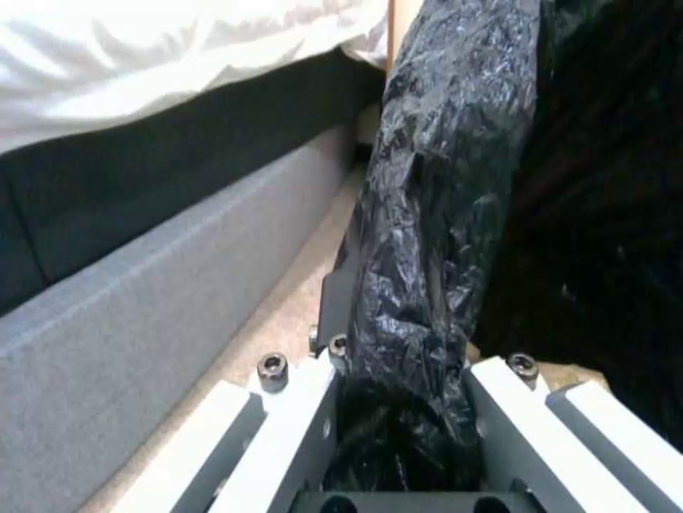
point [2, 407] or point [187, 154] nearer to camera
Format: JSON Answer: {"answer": "point [2, 407]"}
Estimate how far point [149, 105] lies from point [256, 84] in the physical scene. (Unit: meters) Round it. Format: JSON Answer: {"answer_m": 0.20}
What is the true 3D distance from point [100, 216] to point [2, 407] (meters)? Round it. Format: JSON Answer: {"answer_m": 0.15}
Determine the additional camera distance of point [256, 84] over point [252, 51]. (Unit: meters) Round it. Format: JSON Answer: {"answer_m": 0.07}
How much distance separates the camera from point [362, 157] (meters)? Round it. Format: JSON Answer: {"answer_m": 1.14}
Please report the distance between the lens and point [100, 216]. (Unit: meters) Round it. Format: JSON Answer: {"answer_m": 0.37}
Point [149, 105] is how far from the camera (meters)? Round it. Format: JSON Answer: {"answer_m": 0.35}
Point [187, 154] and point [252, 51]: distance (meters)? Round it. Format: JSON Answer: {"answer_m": 0.13}
